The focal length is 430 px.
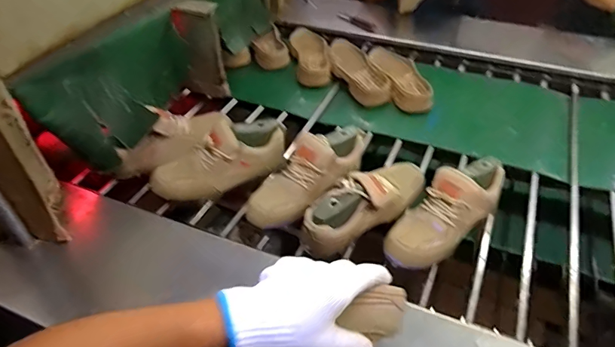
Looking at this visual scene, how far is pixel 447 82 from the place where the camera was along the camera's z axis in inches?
43.29

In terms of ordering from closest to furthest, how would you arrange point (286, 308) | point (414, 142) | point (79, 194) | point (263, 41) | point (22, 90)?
point (286, 308), point (22, 90), point (79, 194), point (414, 142), point (263, 41)

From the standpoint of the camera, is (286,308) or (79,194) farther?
(79,194)

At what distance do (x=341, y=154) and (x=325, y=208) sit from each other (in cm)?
18.0

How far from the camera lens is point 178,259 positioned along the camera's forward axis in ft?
2.679

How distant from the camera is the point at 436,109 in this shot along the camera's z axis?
103.9 centimetres

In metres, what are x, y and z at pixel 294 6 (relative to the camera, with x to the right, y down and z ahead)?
(-0.041, -0.525, 1.342)

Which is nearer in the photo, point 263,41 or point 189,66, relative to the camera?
point 189,66

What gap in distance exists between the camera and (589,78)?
110.6cm

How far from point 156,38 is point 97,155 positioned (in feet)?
0.912

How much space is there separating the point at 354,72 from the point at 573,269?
0.651m

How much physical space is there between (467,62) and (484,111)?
7.40 inches

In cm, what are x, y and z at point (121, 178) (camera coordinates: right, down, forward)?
(-36.1, 1.0, 83.0)

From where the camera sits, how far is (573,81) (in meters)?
1.088

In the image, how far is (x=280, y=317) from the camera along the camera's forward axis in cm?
40.0

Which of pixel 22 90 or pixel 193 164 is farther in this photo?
pixel 193 164

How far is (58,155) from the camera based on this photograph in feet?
2.816

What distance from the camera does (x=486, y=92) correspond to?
1077mm

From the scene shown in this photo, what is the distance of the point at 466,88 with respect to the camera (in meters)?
1.088

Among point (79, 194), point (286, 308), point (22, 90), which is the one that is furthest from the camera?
point (79, 194)

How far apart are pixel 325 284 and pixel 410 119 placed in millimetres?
675

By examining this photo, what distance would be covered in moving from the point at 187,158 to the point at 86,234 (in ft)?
0.729

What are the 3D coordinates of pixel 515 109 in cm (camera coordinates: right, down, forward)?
(50.3, -15.4, 103.0)
